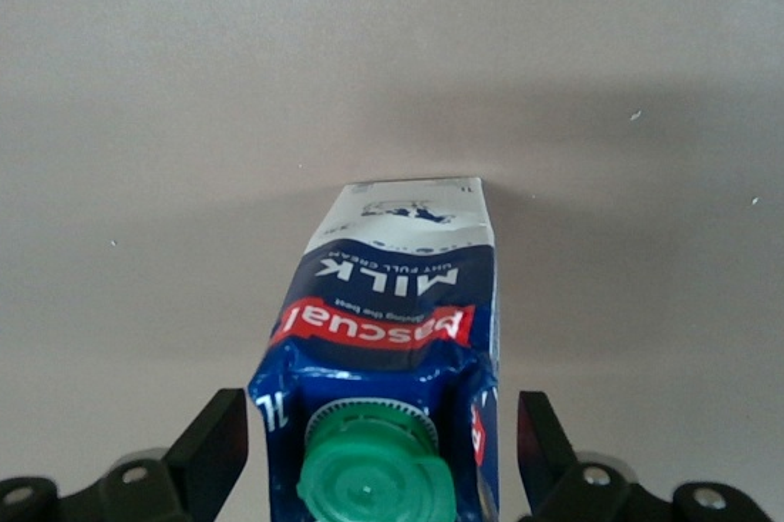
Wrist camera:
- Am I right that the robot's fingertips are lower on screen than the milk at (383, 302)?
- Yes.
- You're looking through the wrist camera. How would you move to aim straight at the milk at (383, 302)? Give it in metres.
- 0.001m right and 0.039m up.
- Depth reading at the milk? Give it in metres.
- 0.163m.
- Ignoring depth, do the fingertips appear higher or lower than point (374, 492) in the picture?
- Higher.
